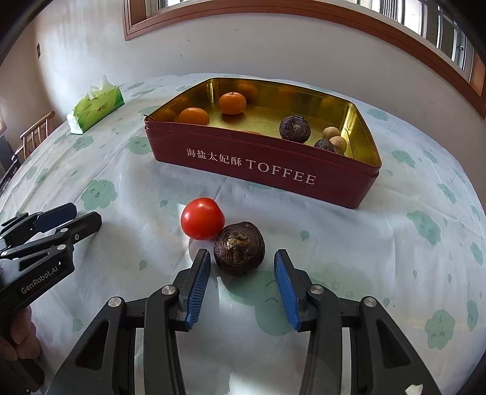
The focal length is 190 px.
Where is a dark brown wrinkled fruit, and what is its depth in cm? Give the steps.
Location: (240, 244)
Edge pixels: (214, 256), (264, 242)
Span in the image = sqrt((264 - 214)^2 + (256 - 242)^2) = 52 px
True span: about 3.3 cm
Distance = focal length * true span / span in the image = 190 * 3.3 / 52 = 12.1 cm
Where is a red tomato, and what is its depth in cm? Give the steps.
Location: (203, 218)
Edge pixels: (184, 208), (221, 230)
Span in the image = sqrt((221 - 184)^2 + (230 - 208)^2) = 43 px
True span: about 3.0 cm
Distance = focal length * true span / span in the image = 190 * 3.0 / 43 = 13.3 cm
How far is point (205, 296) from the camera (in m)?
0.112
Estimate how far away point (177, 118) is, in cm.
22.0
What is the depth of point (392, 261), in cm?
12.0
